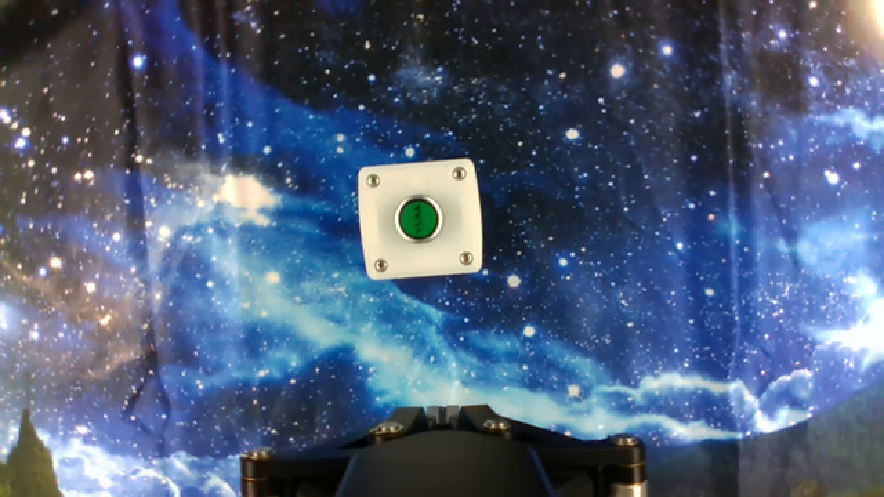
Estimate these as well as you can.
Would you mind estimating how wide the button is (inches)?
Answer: 1 inch
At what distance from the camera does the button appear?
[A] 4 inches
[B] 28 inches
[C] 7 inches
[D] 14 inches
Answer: D
